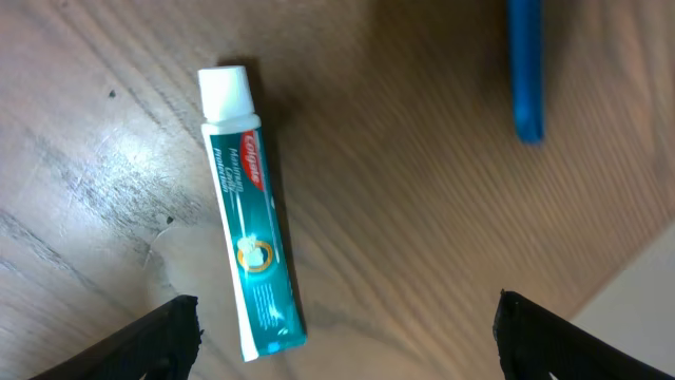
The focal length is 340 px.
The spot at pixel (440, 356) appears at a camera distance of 0.217 m.
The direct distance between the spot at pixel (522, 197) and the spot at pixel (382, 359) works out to 0.126 m.
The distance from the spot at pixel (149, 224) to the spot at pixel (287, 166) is 0.066 m.
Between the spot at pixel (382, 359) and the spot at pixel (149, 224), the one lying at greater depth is the spot at pixel (382, 359).
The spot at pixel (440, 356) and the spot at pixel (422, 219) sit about 0.099 m from each other.
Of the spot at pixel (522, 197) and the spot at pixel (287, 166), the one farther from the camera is the spot at pixel (522, 197).
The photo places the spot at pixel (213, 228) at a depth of 0.158 m.
